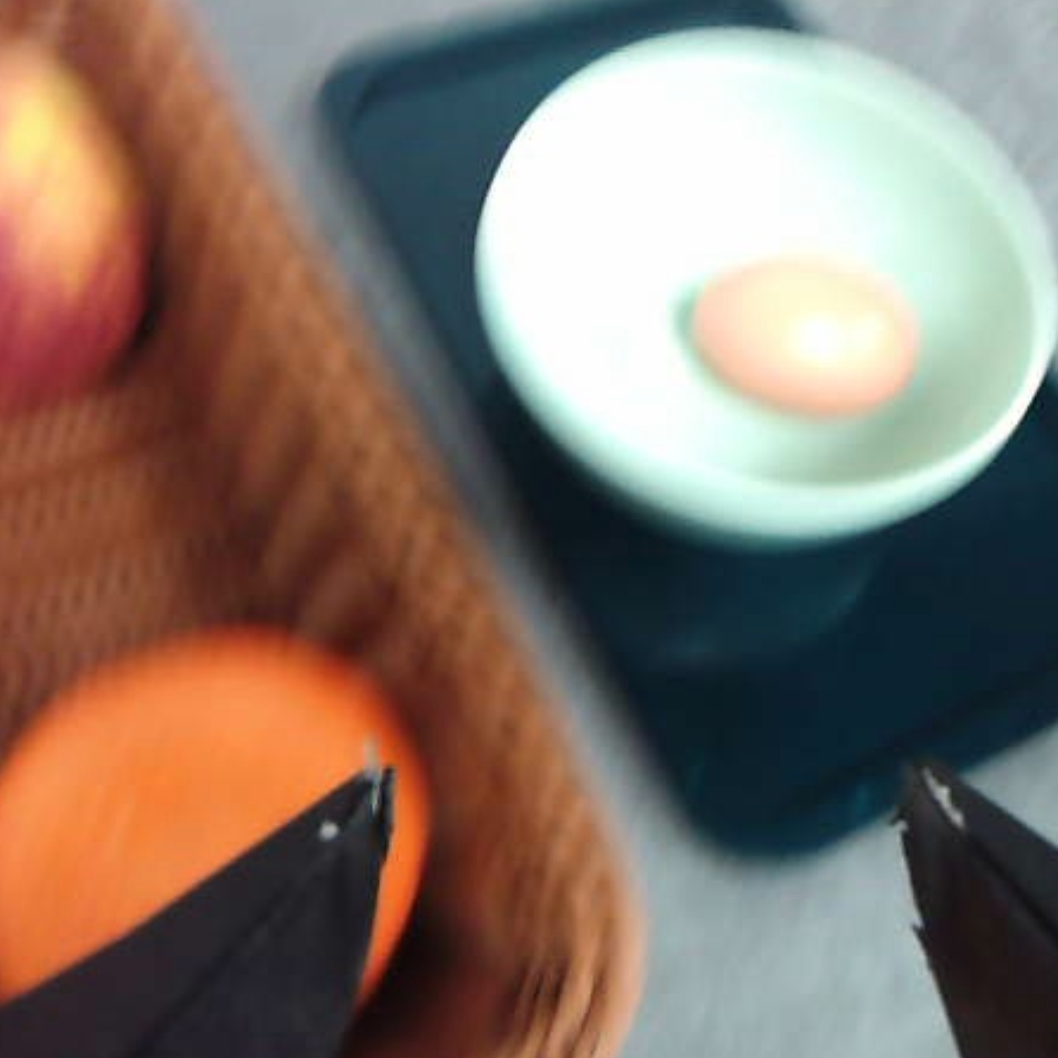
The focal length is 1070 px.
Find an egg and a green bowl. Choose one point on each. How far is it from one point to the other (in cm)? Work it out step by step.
Egg: pixel (810, 335), depth ≈ 29.7 cm
Green bowl: pixel (700, 153), depth ≈ 30.4 cm
Difference in the image plane ≈ 6.1 cm
Depth difference = 30.4 − 29.7 = 0.7 cm
Total distance = √(difference in the image plane² + depth difference²) = √(6.1² + 0.7²) = 6.1 cm
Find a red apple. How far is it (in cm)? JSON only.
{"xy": [8, 243], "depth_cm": 21.7}
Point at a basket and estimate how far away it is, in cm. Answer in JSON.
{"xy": [245, 477], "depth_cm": 25.9}
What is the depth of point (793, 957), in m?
0.252
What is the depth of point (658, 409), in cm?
30.0
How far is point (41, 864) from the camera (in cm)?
17.6
